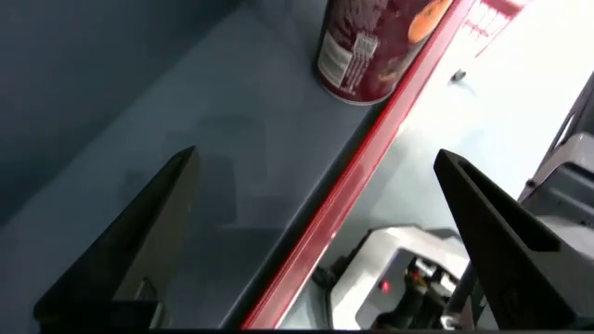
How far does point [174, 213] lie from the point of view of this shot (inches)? 3.9
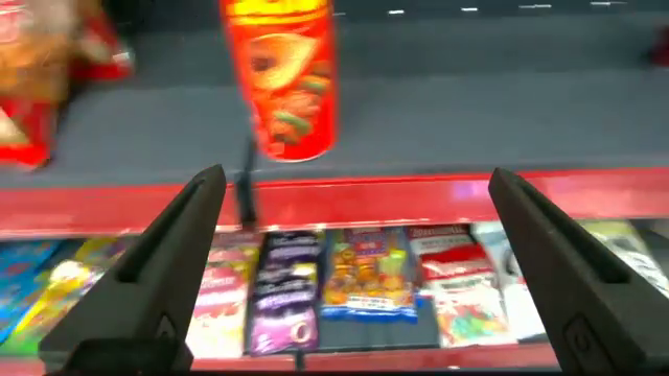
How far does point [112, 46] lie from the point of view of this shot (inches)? 13.8
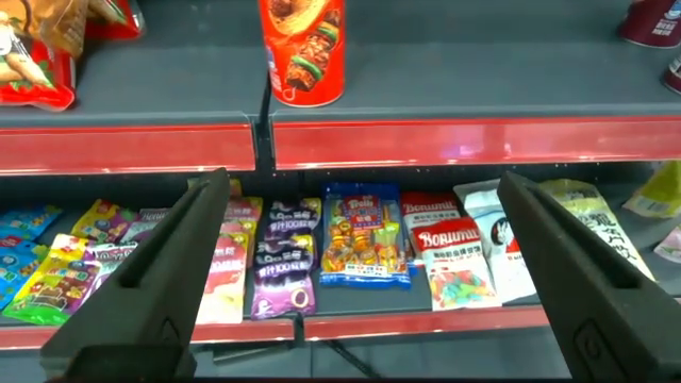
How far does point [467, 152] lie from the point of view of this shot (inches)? 11.6
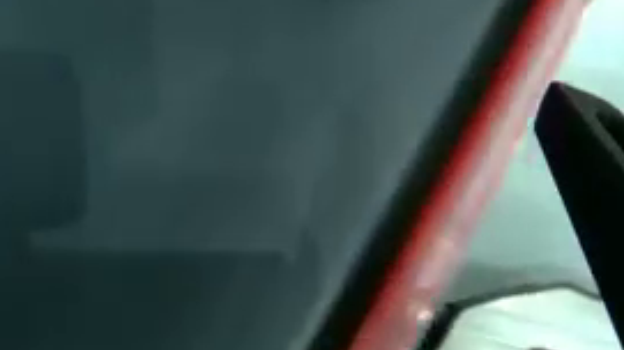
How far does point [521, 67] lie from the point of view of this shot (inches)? 8.1
